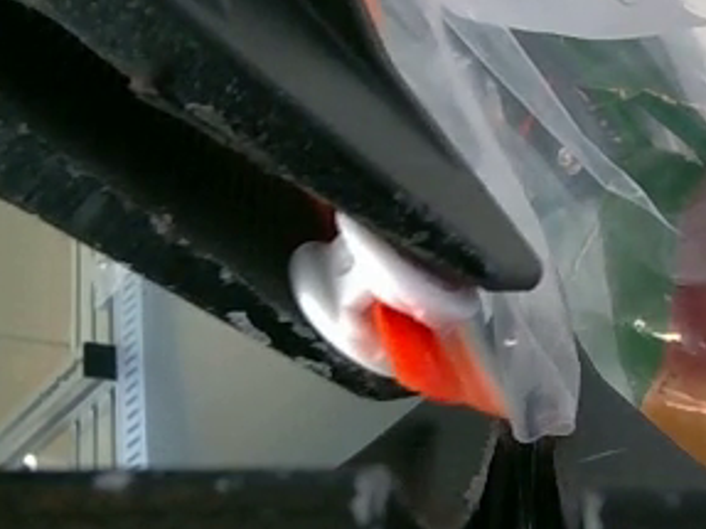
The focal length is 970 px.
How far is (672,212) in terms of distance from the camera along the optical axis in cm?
16.8

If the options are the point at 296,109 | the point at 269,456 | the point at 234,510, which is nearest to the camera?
the point at 234,510

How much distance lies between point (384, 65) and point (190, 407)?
24.09 inches

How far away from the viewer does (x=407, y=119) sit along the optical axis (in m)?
0.110

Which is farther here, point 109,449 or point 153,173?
point 109,449

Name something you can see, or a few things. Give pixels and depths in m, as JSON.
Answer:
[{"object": "slider", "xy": [372, 294], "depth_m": 0.110}]

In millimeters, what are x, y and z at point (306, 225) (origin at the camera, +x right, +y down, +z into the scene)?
(-5, -4, 110)

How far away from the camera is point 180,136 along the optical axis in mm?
105

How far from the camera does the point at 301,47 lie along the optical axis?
0.348 feet

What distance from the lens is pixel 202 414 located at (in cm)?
68.5

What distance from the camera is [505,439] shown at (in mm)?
93

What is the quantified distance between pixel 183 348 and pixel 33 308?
1.084 meters

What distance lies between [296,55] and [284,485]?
0.244ft

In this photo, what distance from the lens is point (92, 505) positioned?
1.44 inches

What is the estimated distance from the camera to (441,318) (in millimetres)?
109

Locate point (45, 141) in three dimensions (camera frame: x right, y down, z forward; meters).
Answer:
(-0.030, -0.012, 0.103)

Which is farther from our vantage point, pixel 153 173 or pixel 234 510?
pixel 153 173

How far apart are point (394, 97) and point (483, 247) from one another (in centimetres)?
2.2
